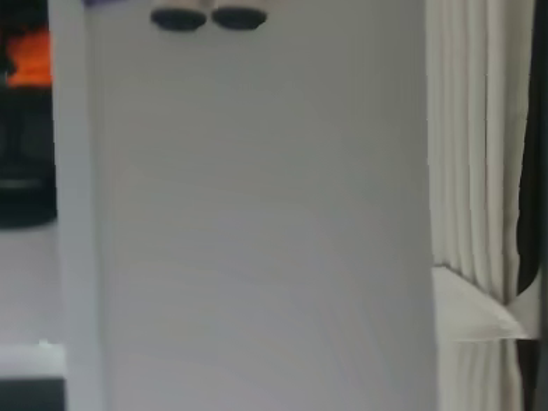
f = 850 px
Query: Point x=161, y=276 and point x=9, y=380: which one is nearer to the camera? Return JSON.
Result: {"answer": "point x=161, y=276"}
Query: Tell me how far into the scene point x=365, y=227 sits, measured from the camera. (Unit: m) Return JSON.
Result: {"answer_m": 1.56}
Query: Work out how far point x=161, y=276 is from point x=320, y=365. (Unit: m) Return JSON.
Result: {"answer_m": 0.34}
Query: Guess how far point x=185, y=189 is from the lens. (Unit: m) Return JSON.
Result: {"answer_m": 1.59}
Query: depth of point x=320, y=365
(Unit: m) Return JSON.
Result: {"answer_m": 1.60}
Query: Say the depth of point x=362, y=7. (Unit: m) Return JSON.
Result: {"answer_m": 1.51}
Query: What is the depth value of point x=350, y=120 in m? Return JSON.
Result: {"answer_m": 1.54}
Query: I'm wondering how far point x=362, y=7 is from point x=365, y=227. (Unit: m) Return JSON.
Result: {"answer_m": 0.39}
